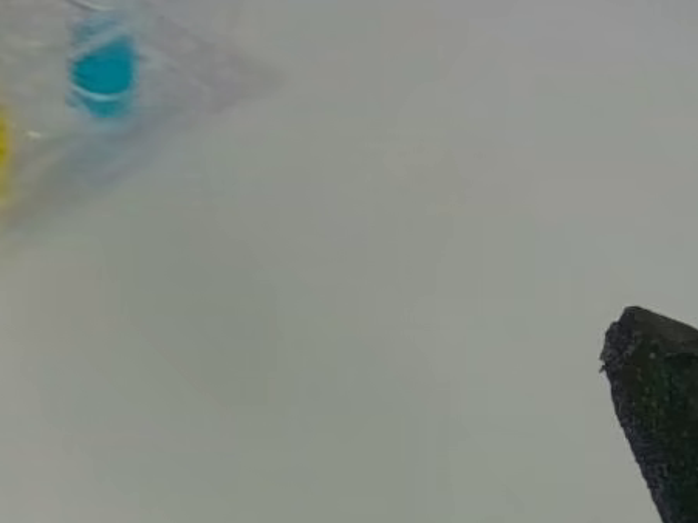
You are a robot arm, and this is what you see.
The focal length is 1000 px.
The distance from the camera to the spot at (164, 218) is 42 cm.
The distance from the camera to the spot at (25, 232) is 39 cm.
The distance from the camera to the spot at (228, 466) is 35 cm.
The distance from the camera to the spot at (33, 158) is 42 cm.
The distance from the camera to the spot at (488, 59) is 58 cm.
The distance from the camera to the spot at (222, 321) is 39 cm.
